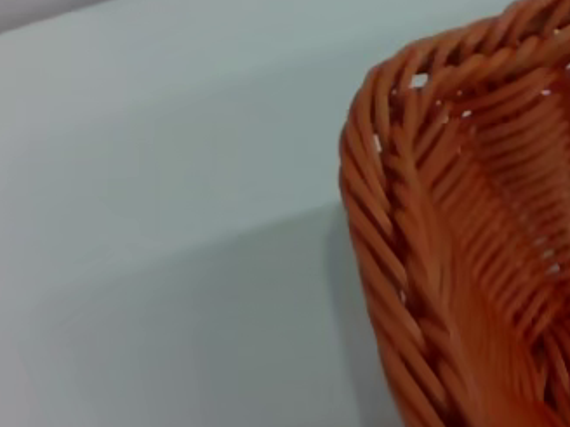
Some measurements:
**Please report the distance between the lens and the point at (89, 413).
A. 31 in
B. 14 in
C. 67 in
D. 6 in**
B

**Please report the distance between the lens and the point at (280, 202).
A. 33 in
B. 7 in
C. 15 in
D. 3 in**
C

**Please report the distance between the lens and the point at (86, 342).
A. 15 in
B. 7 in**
A

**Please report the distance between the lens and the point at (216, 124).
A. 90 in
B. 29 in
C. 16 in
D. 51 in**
C

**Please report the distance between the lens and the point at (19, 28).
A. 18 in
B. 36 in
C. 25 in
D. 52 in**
A

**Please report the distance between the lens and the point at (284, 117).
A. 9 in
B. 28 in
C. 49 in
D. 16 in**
D

